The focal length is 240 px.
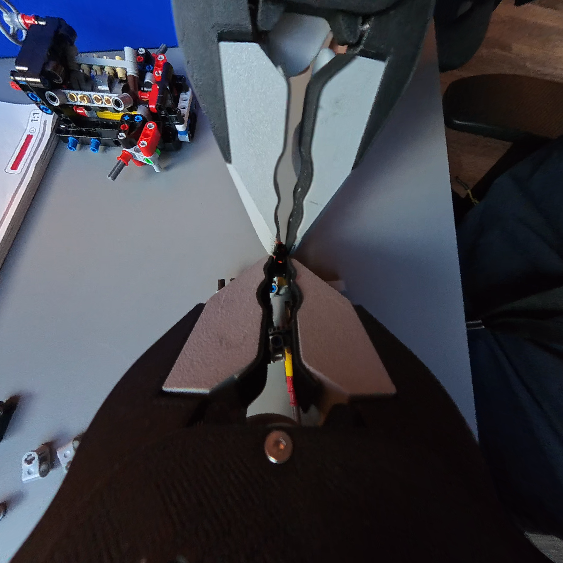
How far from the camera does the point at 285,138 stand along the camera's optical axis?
0.344ft

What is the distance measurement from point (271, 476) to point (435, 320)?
180mm

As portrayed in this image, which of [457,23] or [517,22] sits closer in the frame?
[457,23]

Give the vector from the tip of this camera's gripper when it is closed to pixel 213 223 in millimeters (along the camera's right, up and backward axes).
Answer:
(-51, 29, -28)

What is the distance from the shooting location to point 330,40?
107 millimetres

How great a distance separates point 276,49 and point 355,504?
0.153m

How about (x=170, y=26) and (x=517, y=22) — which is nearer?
(x=170, y=26)

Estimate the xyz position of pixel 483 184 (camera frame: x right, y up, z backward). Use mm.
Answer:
(359, 172, -420)

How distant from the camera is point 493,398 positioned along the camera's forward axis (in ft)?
0.630

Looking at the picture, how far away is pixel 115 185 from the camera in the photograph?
0.178 meters

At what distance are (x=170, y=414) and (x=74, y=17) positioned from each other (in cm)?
30.0

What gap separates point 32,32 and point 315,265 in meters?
0.233

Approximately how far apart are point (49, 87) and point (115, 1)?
0.323ft

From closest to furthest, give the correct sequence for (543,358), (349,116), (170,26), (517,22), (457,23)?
1. (349,116)
2. (543,358)
3. (170,26)
4. (457,23)
5. (517,22)

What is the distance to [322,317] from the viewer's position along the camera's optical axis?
0.292 ft

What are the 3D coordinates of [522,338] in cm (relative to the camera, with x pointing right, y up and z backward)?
(17.4, -4.1, -17.0)

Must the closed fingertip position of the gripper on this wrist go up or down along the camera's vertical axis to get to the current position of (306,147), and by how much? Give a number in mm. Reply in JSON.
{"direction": "up", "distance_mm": 47}

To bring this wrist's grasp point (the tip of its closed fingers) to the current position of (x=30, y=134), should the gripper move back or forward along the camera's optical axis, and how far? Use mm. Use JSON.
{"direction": "forward", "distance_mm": 24}

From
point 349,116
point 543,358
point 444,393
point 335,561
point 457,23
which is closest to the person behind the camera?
point 335,561

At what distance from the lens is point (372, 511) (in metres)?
0.041

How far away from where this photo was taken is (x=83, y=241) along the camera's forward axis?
0.165 metres

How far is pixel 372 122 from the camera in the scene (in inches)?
4.13

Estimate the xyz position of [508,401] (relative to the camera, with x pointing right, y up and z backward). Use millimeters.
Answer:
(175, -92, -182)

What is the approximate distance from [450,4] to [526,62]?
1.370 m

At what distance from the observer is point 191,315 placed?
90mm

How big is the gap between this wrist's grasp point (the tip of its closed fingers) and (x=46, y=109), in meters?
0.186
